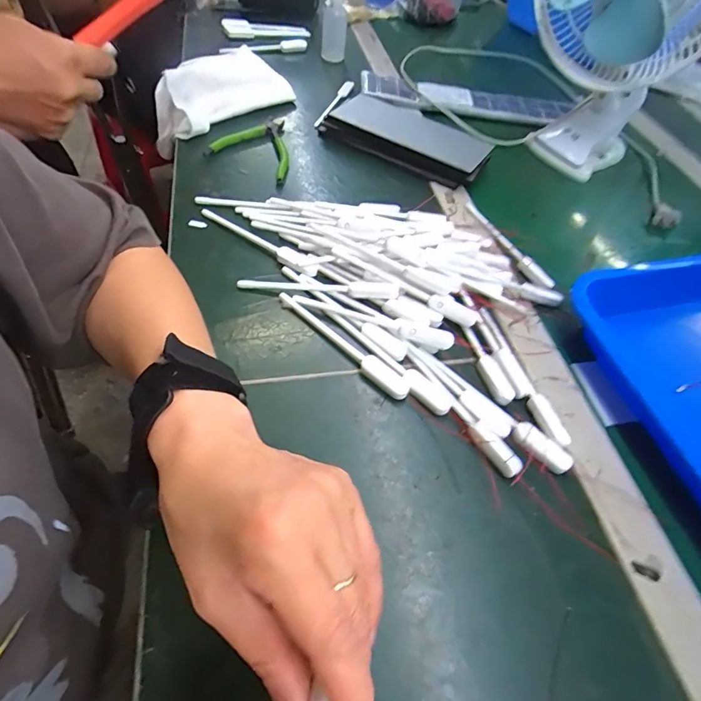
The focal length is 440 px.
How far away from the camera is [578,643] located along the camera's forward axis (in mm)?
263

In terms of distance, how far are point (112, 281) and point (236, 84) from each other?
1.348 ft

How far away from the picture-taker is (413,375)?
1.178ft

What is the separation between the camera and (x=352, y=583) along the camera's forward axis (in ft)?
0.579

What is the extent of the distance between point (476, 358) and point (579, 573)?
0.563 ft

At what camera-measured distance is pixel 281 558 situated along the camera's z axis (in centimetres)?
15.9

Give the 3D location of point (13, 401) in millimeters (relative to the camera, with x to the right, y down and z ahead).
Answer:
(-183, 28, 239)

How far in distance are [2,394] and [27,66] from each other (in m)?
0.278

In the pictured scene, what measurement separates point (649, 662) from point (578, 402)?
0.590ft

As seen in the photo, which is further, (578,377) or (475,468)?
(578,377)

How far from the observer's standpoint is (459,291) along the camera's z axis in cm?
40.9

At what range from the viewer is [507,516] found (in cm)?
30.5

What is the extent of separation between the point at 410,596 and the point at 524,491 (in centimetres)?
10.7

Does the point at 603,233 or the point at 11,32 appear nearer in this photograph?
the point at 11,32

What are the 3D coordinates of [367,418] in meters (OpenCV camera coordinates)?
(0.013, 0.052, 0.340)

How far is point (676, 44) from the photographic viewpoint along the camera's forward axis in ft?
1.546

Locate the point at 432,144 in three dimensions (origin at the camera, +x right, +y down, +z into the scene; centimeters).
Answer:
(10.1, -25.4, 54.5)

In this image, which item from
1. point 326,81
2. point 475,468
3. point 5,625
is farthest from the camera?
point 326,81

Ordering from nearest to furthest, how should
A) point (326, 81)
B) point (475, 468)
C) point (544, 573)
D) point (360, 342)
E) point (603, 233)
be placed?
point (544, 573), point (475, 468), point (360, 342), point (603, 233), point (326, 81)

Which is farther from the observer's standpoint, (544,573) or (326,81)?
(326,81)

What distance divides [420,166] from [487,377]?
0.298 metres

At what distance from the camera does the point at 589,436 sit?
0.347 m

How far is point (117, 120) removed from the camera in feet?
3.041
